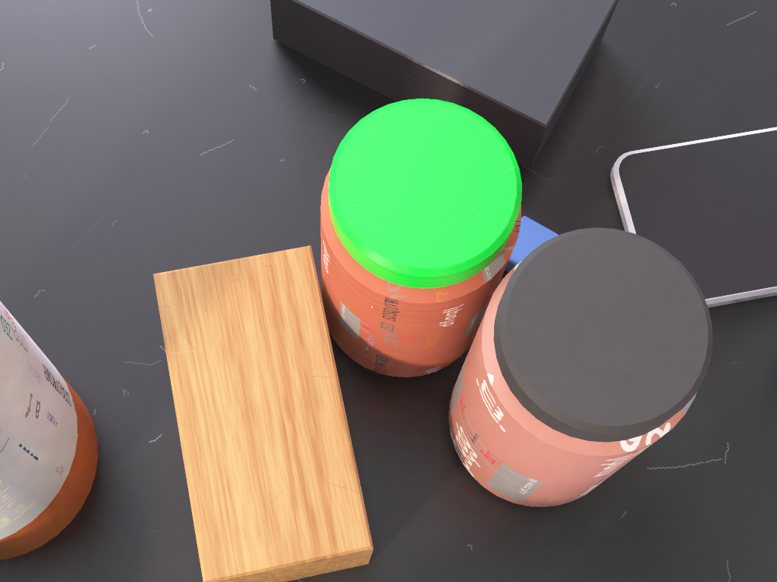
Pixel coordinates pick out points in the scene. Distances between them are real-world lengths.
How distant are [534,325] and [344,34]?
18.6 centimetres

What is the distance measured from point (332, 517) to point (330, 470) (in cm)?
1.6

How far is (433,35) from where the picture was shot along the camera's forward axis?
0.477 metres

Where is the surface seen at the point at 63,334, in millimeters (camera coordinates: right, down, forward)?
(-127, 17, 473)

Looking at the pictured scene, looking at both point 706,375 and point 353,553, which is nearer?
point 353,553

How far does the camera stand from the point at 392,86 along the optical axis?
50.1 cm

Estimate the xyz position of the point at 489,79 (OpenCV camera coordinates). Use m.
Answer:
(0.039, -0.083, 0.472)

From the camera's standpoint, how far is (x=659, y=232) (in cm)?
49.0

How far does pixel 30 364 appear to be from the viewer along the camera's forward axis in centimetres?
35.6

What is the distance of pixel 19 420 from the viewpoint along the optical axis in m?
0.346

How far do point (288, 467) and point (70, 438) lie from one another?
0.075 m

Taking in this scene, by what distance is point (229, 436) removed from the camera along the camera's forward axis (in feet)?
1.344

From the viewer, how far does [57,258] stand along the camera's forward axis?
48.2 centimetres

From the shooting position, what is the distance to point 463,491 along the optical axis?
18.14 inches

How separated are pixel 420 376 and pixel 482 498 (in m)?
0.053

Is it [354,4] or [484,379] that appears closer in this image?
[484,379]

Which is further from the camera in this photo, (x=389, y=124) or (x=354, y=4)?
(x=354, y=4)
